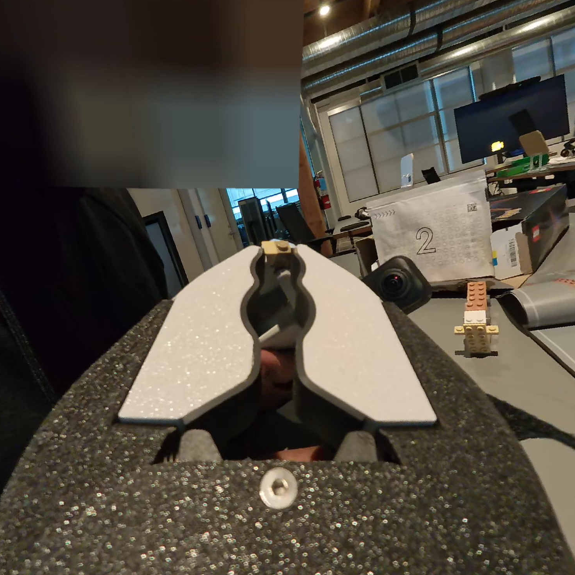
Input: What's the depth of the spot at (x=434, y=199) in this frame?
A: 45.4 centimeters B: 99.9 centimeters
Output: A
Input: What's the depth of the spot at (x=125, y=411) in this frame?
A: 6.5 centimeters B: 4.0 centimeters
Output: A
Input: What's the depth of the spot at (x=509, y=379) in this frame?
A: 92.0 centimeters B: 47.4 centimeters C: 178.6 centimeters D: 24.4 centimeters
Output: D
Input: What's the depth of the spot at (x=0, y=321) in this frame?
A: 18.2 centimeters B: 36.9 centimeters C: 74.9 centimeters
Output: A
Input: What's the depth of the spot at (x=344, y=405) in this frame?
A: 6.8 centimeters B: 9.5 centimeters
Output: A
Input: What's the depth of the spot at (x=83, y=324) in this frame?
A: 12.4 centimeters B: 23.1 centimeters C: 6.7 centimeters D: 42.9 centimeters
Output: B
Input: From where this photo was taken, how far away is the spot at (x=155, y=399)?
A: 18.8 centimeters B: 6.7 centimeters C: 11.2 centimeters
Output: B
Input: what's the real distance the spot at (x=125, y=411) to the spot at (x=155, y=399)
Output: 0.6 centimeters.
